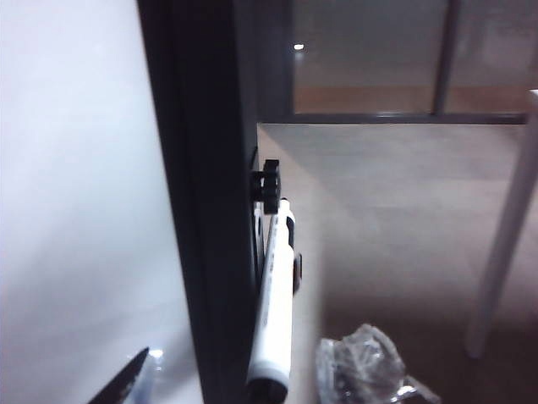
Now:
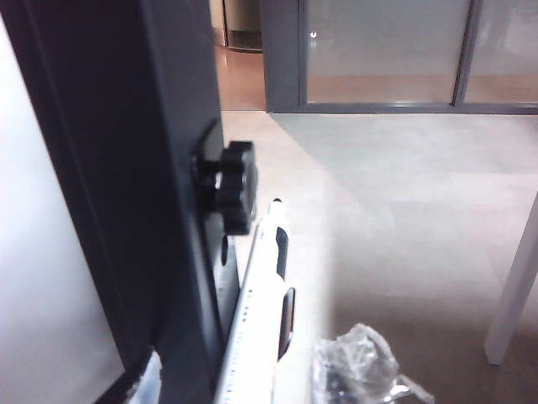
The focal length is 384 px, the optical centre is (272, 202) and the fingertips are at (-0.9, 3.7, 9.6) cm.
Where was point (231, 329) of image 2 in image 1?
[262, 277]
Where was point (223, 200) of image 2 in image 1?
[266, 193]
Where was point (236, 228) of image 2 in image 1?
[274, 208]
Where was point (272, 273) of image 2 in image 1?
[286, 244]
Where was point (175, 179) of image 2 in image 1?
[245, 179]
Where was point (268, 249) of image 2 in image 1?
[282, 230]
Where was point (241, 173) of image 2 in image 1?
[275, 178]
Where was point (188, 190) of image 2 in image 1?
[248, 186]
